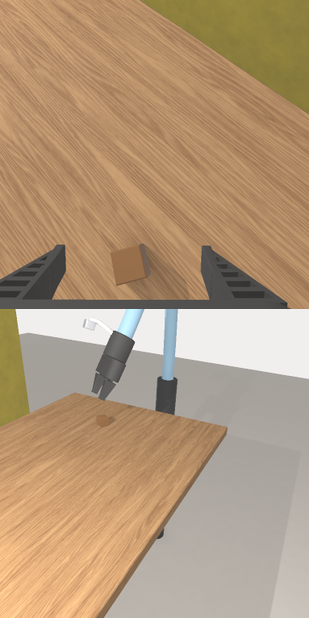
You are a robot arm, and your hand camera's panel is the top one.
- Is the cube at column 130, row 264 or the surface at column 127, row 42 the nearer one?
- The cube at column 130, row 264
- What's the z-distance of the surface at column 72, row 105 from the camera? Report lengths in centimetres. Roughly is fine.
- Approx. 33 cm
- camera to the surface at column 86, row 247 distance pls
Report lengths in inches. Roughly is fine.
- Approx. 11 in
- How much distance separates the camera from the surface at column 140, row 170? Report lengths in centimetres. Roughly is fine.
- Approx. 29 cm
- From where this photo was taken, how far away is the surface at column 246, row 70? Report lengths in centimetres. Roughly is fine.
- Approx. 71 cm
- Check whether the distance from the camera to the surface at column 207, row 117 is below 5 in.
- No
